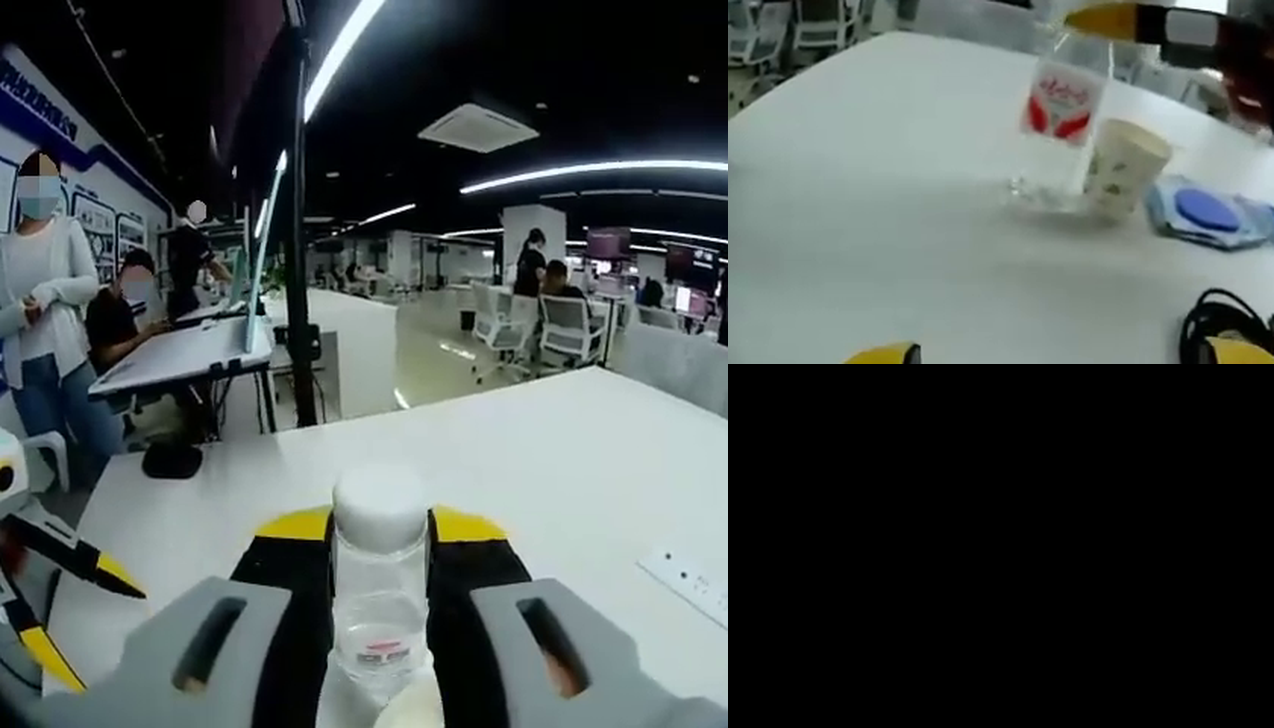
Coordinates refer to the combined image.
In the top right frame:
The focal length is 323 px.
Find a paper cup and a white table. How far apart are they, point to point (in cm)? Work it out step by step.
Paper cup: at (1124, 170), depth ≈ 26.1 cm
White table: at (836, 231), depth ≈ 18.6 cm
Gap across the image ≈ 21.4 cm
Depth gap = 26.1 − 18.6 = 7.5 cm
Straight-line distance = √(gap across the image² + depth gap²) = √(21.4² + 7.5²) = 22.7 cm
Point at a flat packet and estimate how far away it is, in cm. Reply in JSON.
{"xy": [1223, 216], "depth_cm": 37.3}
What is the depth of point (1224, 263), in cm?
30.4
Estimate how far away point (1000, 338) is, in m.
0.168
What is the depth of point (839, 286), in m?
0.156
